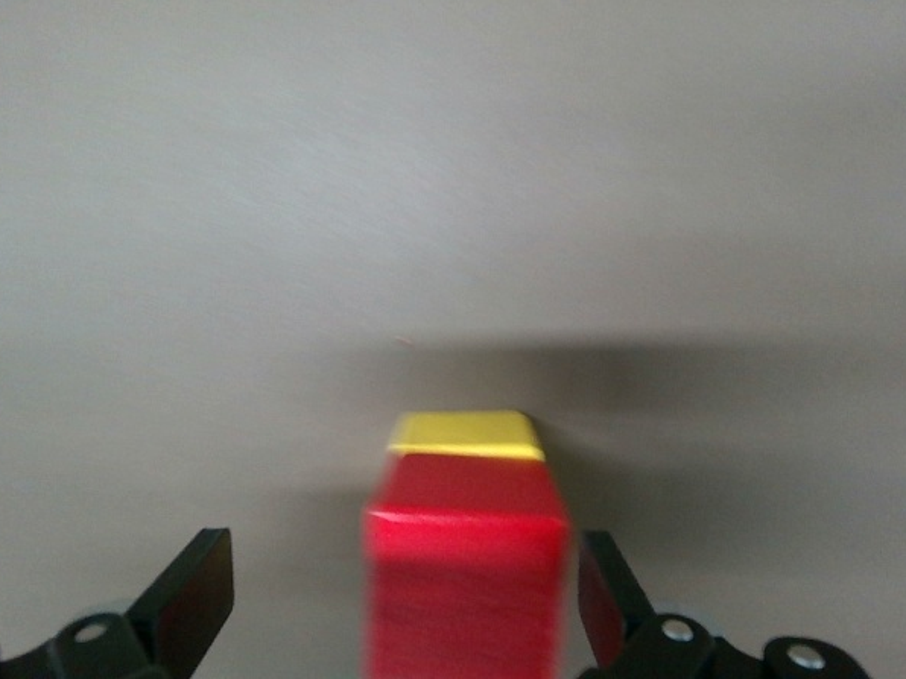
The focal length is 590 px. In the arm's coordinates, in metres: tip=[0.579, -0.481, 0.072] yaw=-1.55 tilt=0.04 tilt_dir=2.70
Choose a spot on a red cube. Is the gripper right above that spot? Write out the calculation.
Red cube: pixel (465, 579)
Going straight down, the gripper lands at: (407, 543)
Gap right in the image: about 0.016 m
Gap up in the image: about -0.004 m
Image right, in the arm's axes = (cos(yaw), sin(yaw)) = (cos(-1.55), sin(-1.55)) = (0.021, -1.000)
Image up, in the arm's axes = (-sin(yaw), cos(yaw)) = (1.000, 0.021)
Move = gap right * image right + gap up * image up = 0.016 * (0.021, -1.000) + (-0.004) * (1.000, 0.021) = (-0.004, -0.016) m
Target = tip + move = (0.579, -0.481) + (-0.004, -0.016) = (0.575, -0.497) m
Distance to move = sqrt((-0.004)^2 + (-0.016)^2) = 0.016 m
Lined up (within 0.02 m)? 0.016 < 0.02, so yes
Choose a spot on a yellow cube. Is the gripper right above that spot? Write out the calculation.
Yellow cube: pixel (465, 433)
Going straight down, the gripper lands at: (407, 543)
Gap right in the image: about 0.017 m
Gap up in the image: about 0.015 m
Image right, in the arm's axes = (cos(yaw), sin(yaw)) = (cos(-1.55), sin(-1.55)) = (0.021, -1.000)
Image up, in the arm's axes = (-sin(yaw), cos(yaw)) = (1.000, 0.021)
Move = gap right * image right + gap up * image up = 0.017 * (0.021, -1.000) + 0.015 * (1.000, 0.021) = (0.015, -0.017) m
Target = tip + move = (0.579, -0.481) + (0.015, -0.017) = (0.594, -0.498) m
Distance to move = sqrt(0.015^2 + (-0.017)^2) = 0.023 m
Lined up (within 0.02 m)? 0.023 >= 0.02, so no
